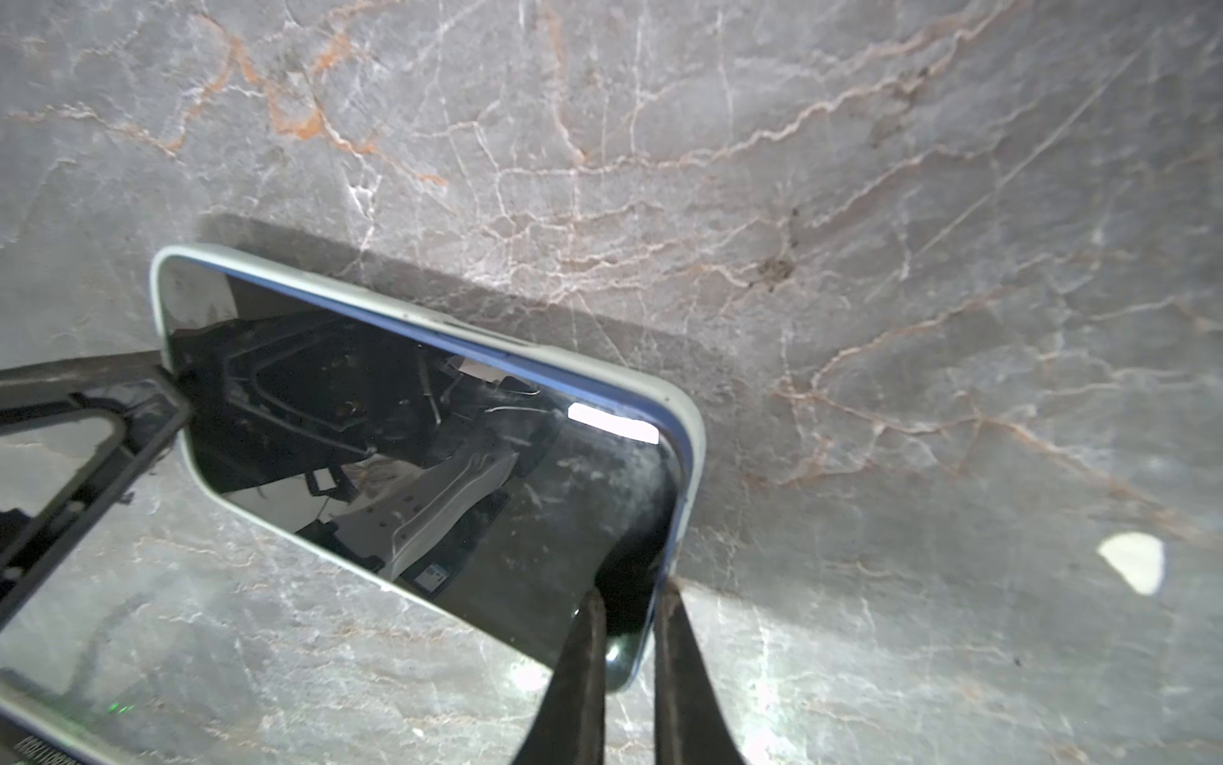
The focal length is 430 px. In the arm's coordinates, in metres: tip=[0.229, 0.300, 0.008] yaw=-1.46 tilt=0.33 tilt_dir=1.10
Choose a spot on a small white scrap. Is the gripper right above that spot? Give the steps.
Small white scrap: pixel (1131, 551)
Spot straight below the gripper: (624, 607)
Gap right in the picture ≈ 0.094 m
Gap up in the picture ≈ 0.022 m
Picture right, in the arm's axes = (cos(yaw), sin(yaw)) = (cos(-1.46), sin(-1.46)) = (0.111, -0.994)
Picture up, in the arm's axes = (-sin(yaw), cos(yaw)) = (0.994, 0.111)
Move = gap right * picture right + gap up * picture up = 0.094 * (0.111, -0.994) + 0.022 * (0.994, 0.111) = (0.032, -0.091) m
Target = tip + move = (0.229, 0.300) + (0.032, -0.091) = (0.261, 0.209) m
Distance to move = sqrt(0.032^2 + (-0.091)^2) = 0.096 m
Lined up (within 0.02 m)? 0.096 >= 0.02, so no
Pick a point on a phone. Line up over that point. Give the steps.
Phone: pixel (481, 466)
Spot straight below the gripper: (624, 607)
Gap right in the picture ≈ -0.035 m
Gap up in the picture ≈ 0.026 m
Picture right, in the arm's axes = (cos(yaw), sin(yaw)) = (cos(-1.46), sin(-1.46)) = (0.111, -0.994)
Picture up, in the arm's axes = (-sin(yaw), cos(yaw)) = (0.994, 0.111)
Move = gap right * picture right + gap up * picture up = -0.035 * (0.111, -0.994) + 0.026 * (0.994, 0.111) = (0.022, 0.038) m
Target = tip + move = (0.229, 0.300) + (0.022, 0.038) = (0.251, 0.338) m
Distance to move = sqrt(0.022^2 + 0.038^2) = 0.044 m
Lined up before the move (within 0.02 m)? 0.044 >= 0.02, so no
